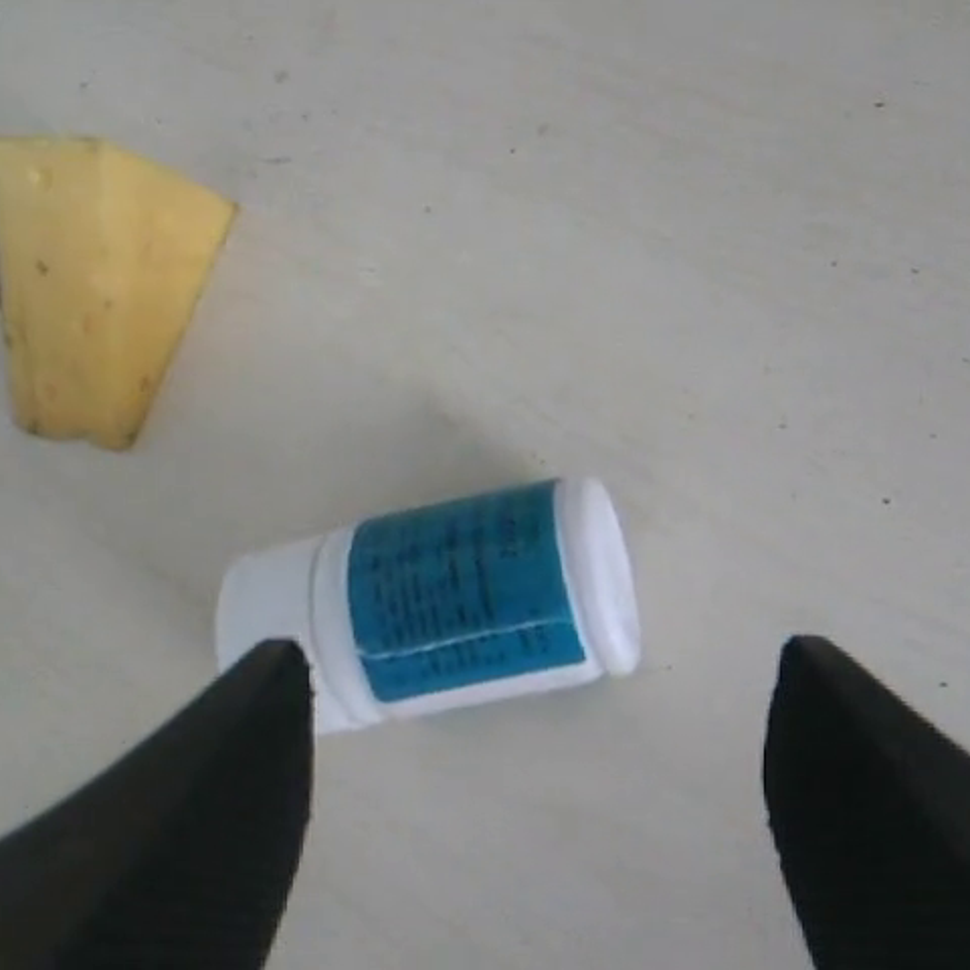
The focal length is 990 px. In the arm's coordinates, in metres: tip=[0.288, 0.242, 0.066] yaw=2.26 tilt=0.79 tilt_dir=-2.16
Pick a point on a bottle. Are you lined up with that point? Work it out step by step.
Bottle: at (498, 595)
Going straight down, the gripper lands at: (635, 761)
Offset right in the image ≈ -0.017 m
Offset up in the image ≈ 0.024 m
Image right, in the arm's axes = (cos(yaw), sin(yaw)) = (cos(2.26), sin(2.26)) = (-0.636, 0.772)
Image up, in the arm's axes = (-sin(yaw), cos(yaw)) = (-0.772, -0.636)
Move = offset right * image right + offset up * image up = -0.017 * (-0.636, 0.772) + 0.024 * (-0.772, -0.636) = (-0.008, -0.028) m
Target = tip + move = (0.288, 0.242) + (-0.008, -0.028) = (0.280, 0.214) m
Distance to move = sqrt((-0.008)^2 + (-0.028)^2) = 0.029 m
Lined up (within 0.02 m)? 0.029 >= 0.02, so no
